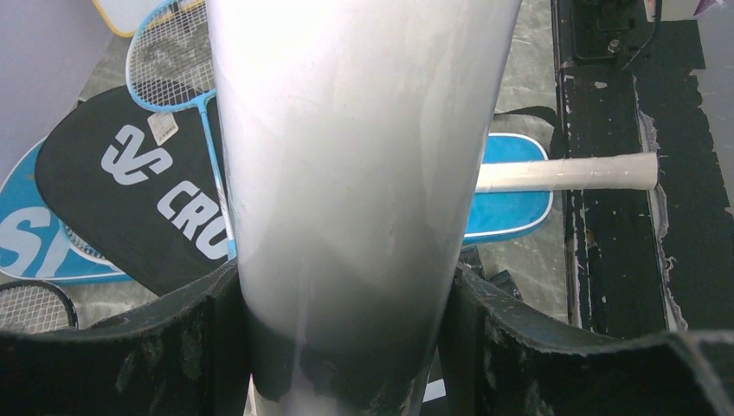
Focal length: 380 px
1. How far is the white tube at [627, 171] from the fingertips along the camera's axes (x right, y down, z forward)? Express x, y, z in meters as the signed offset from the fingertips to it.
0.212, -0.048, 0.141
